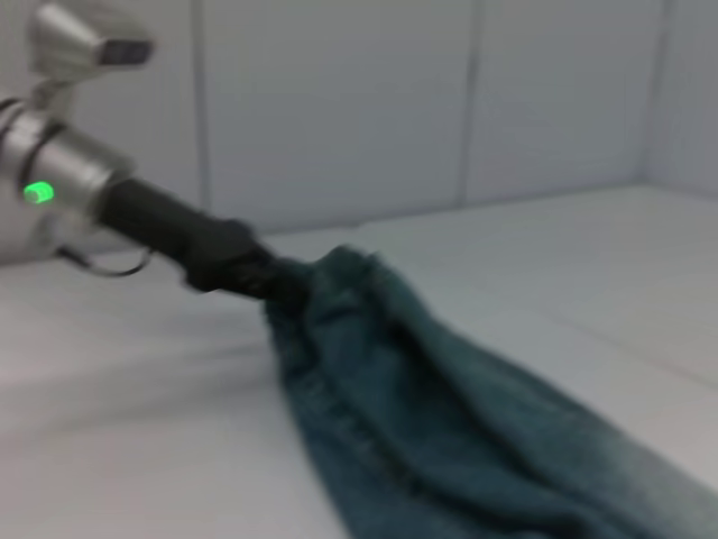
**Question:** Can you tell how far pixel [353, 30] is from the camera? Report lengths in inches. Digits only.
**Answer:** 33.3

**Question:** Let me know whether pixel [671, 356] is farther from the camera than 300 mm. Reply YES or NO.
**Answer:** YES

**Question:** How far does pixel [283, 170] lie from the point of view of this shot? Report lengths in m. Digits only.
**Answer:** 0.869

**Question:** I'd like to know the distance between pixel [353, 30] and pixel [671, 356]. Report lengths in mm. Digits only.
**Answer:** 543

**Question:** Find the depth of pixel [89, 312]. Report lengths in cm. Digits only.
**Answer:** 61.8

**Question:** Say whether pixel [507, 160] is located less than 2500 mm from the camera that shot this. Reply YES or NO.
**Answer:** YES

